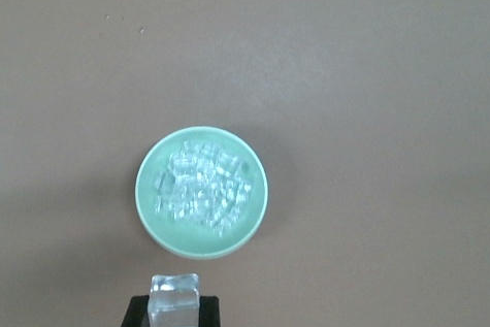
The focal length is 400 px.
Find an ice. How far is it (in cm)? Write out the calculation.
Position in the image: (173, 304)
Edge pixels: (149, 315), (198, 313)
Size in the image = √((198 - 149)² + (315 - 313)²) = 49 px
True size ≈ 1.8 cm
Depth = focal length × true size / size in the image = 400 × 1.8 / 49 = 14.7 cm
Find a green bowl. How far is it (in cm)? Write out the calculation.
Position in the image: (188, 238)
Edge pixels: (135, 192), (267, 192)
Size in the image = 267 - 135 = 132 px
True size ≈ 13.6 cm
Depth = focal length × true size / size in the image = 400 × 13.6 / 132 = 41.2 cm
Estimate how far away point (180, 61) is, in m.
0.44
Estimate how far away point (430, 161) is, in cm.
45.1
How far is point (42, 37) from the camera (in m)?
0.44
